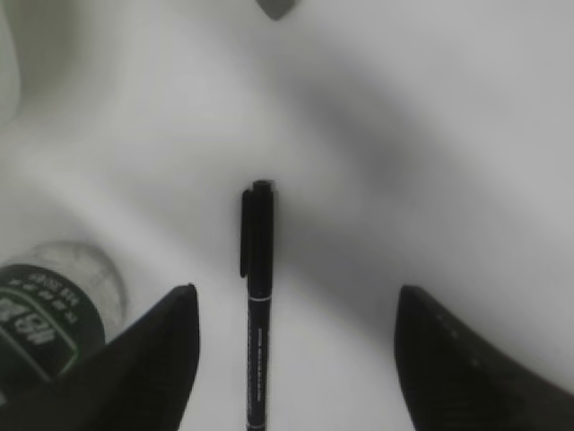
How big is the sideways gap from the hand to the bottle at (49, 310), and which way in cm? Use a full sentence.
The left-right offset of the bottle at (49, 310) with respect to the end effector is 8.4 cm left.
